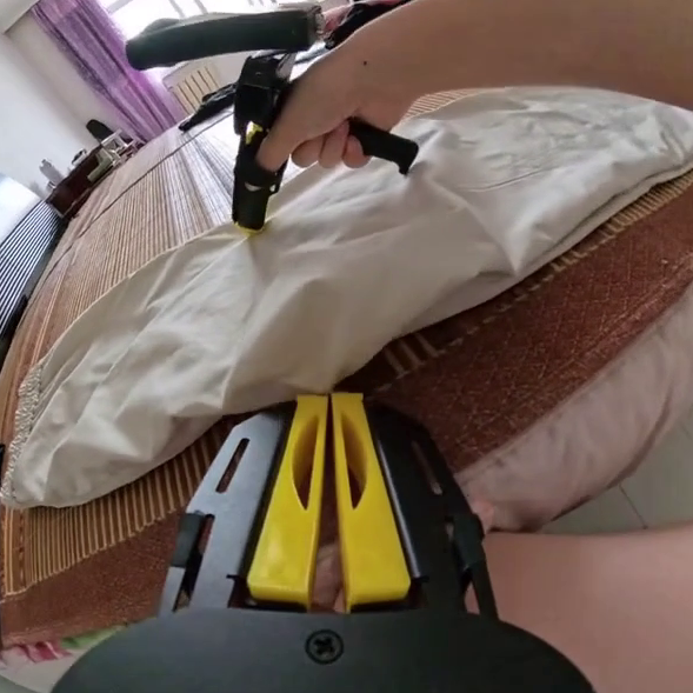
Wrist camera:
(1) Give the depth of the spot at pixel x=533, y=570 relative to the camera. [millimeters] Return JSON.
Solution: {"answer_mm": 148}
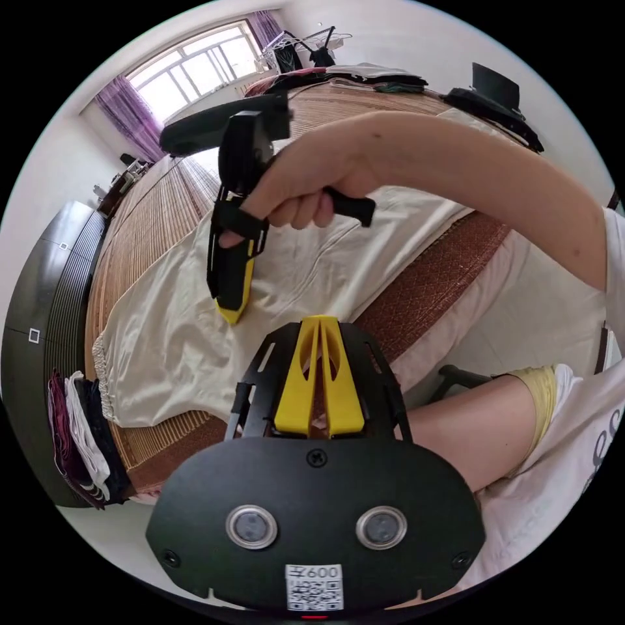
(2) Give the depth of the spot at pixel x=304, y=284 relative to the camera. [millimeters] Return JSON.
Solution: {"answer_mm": 244}
